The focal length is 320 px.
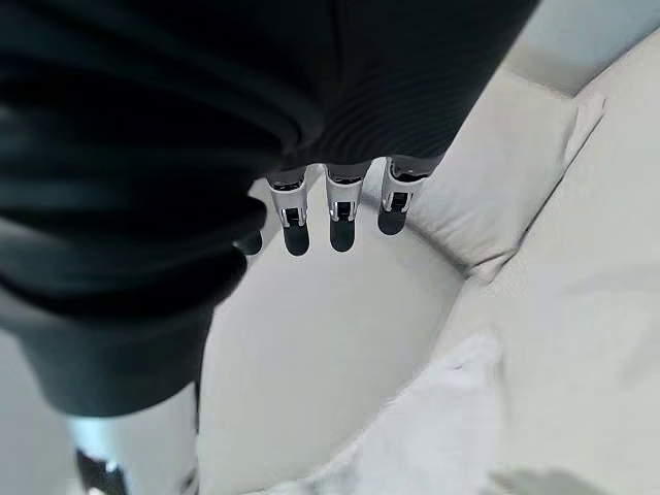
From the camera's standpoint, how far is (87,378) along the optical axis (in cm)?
6.0

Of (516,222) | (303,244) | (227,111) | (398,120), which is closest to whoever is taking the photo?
(227,111)

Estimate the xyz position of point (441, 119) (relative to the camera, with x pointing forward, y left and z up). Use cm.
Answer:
(8.6, -3.3, 3.8)

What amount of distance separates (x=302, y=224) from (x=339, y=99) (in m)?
0.102

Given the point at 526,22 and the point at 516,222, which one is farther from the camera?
the point at 516,222

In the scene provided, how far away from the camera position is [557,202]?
47.8 cm

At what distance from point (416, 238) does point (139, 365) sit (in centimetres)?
55.3

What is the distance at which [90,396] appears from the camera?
0.061m

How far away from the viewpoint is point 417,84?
0.070 m

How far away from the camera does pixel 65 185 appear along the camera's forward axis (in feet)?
0.160

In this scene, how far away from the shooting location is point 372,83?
0.068m

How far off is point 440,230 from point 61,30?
1.923 ft

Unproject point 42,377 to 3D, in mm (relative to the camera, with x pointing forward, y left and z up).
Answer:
(62, 52, -22)

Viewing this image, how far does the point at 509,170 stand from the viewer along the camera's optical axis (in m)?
0.557

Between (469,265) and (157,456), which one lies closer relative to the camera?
(157,456)

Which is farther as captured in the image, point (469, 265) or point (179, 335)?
point (469, 265)

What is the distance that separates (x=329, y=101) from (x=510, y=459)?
317 mm

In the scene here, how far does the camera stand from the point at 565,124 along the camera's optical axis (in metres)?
0.518

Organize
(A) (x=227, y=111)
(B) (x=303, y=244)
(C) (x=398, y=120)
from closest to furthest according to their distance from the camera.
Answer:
(A) (x=227, y=111), (C) (x=398, y=120), (B) (x=303, y=244)

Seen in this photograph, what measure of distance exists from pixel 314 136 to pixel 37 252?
0.058m

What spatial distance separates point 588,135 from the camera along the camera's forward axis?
50.0 cm

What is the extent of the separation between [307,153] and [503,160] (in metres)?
0.598

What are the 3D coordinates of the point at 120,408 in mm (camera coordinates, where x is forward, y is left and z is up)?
(63, 38, -28)
